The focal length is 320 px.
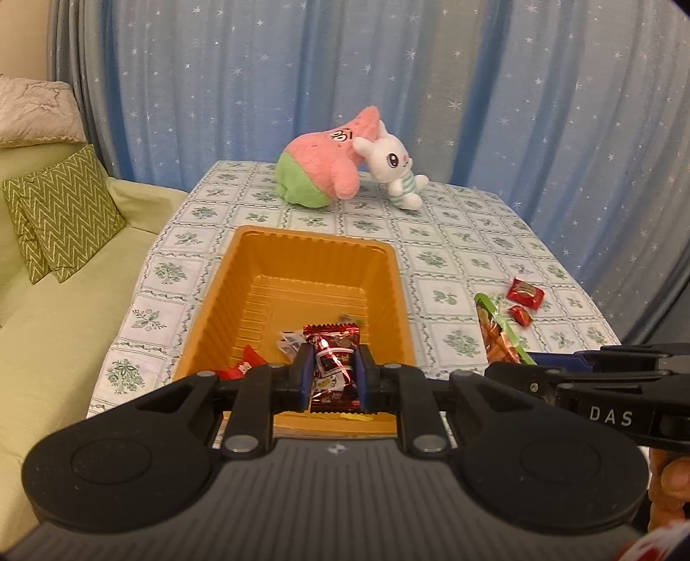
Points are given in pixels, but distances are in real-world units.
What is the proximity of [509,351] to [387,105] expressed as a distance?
833 mm

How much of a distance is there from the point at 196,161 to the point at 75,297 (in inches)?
24.83

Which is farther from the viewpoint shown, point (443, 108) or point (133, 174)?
point (133, 174)

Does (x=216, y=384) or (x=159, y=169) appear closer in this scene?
(x=216, y=384)

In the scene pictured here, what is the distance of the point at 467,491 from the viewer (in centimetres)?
4.5

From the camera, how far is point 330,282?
17.89 inches

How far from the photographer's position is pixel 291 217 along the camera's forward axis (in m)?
0.578

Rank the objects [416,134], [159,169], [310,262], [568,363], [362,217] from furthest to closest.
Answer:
[159,169]
[416,134]
[362,217]
[310,262]
[568,363]

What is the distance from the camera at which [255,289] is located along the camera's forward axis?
0.426 metres

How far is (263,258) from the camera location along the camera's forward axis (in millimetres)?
437

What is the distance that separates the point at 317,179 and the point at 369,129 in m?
0.159

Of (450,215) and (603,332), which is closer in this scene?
(603,332)

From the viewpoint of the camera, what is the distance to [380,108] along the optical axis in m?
0.826

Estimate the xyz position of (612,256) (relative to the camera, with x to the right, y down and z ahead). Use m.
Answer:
(1.121, -0.069, 0.949)

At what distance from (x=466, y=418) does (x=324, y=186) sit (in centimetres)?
52.2

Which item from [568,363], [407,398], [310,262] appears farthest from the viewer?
[310,262]

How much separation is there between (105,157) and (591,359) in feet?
4.974

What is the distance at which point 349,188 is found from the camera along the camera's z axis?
0.538m

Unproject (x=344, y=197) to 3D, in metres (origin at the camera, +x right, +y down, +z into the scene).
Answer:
(0.013, -0.130, 0.543)

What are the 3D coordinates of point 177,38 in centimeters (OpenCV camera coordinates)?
(-52.5, -77.3, 75.1)

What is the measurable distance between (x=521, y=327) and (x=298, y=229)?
40.5 centimetres

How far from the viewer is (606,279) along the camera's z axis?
1003mm

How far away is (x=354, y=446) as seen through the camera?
0.060m
